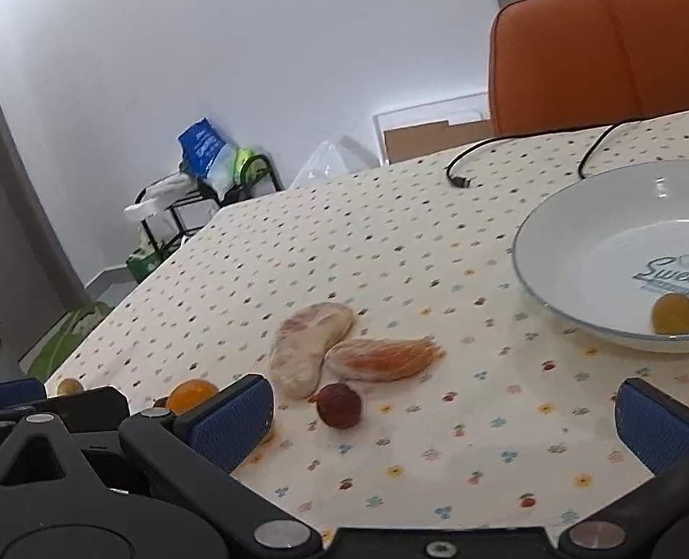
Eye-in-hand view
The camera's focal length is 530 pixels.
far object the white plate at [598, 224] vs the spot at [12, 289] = spot at [12, 289]
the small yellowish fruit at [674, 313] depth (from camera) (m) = 0.238
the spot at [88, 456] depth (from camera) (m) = 0.083
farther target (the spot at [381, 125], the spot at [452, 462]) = spot at [381, 125]
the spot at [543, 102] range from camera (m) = 0.634
